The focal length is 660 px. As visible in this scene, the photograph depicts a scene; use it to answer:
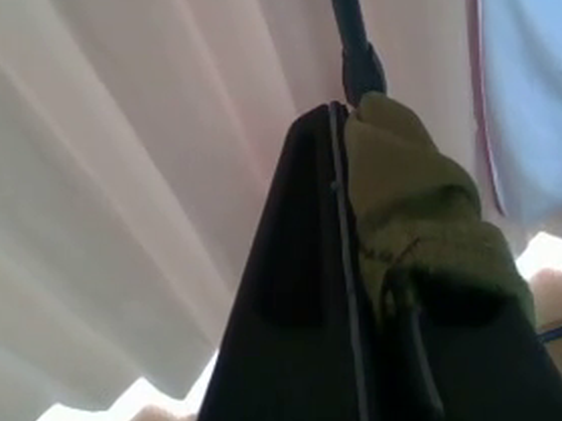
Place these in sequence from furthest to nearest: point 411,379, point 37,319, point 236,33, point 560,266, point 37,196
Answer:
point 560,266
point 37,319
point 37,196
point 236,33
point 411,379

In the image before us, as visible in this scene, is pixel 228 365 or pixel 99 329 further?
pixel 99 329

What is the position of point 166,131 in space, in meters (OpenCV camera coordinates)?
(-0.133, -0.093, 0.766)

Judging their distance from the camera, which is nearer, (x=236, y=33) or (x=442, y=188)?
(x=442, y=188)

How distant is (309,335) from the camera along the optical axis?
88mm

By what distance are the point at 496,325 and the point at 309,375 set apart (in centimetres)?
2.5

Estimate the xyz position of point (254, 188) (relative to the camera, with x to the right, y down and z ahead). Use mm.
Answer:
(-38, -34, 937)

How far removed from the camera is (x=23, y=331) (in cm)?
103.3

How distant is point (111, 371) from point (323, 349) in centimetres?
120.3

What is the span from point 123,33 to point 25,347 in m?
0.624

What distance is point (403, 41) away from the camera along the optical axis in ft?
2.426

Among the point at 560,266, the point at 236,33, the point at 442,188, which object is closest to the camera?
the point at 442,188

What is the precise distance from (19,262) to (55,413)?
55.4 cm

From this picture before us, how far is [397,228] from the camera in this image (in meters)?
0.096

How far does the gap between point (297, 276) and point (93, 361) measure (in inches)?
45.14

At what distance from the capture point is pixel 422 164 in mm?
105

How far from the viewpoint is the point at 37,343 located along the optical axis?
1072 millimetres

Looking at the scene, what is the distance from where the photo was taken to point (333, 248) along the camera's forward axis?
0.099 m

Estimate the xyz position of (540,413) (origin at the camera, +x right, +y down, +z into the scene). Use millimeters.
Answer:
(29, 22, 75)

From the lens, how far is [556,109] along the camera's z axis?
0.701 m

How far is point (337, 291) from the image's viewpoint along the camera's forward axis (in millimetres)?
92

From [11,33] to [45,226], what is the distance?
0.305 meters

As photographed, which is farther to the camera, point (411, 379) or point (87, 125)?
point (87, 125)
